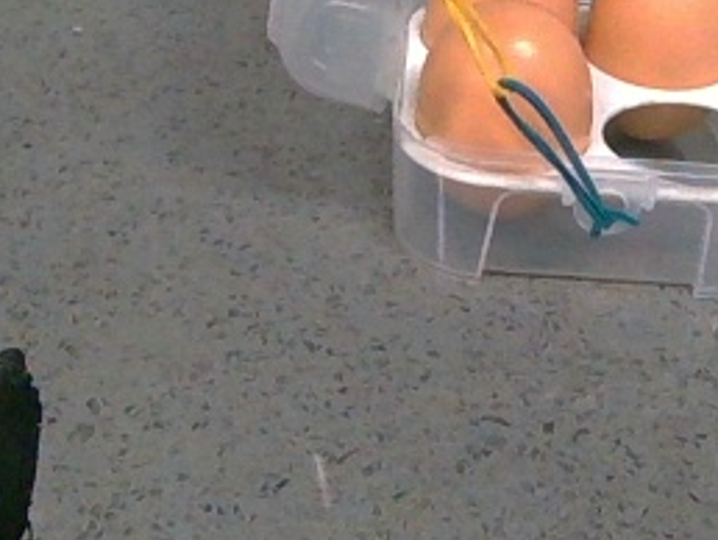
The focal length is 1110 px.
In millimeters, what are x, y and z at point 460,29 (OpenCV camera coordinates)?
(24, -56, 252)

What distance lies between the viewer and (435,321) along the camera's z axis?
0.849 feet

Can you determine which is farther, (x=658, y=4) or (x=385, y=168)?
(x=385, y=168)

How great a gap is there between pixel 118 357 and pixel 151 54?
0.465 ft

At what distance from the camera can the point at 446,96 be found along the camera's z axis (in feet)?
0.839

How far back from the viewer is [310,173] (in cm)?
30.5

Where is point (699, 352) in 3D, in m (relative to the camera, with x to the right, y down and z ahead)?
(0.078, 0.018, 0.253)

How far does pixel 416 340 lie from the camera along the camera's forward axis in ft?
0.831

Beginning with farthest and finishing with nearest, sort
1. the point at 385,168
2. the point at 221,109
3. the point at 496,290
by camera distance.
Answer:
the point at 221,109 > the point at 385,168 > the point at 496,290

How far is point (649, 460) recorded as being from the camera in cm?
22.7

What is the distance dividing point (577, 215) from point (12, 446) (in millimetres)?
177

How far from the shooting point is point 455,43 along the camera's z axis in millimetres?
254

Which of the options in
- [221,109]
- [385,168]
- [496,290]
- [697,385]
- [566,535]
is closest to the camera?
[566,535]

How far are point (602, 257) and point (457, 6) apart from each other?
0.227 ft

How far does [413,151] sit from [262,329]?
0.175 feet

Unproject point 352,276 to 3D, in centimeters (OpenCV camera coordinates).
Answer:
(-0.2, 0.1, 27.0)

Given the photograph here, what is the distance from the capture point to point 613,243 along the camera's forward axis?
0.262 metres

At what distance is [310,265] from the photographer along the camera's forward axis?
0.895 ft

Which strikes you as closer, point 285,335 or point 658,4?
point 285,335

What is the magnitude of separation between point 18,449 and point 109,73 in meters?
0.263

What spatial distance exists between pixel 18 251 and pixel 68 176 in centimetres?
3.4

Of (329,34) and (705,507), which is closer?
(705,507)

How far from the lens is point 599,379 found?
0.806 ft
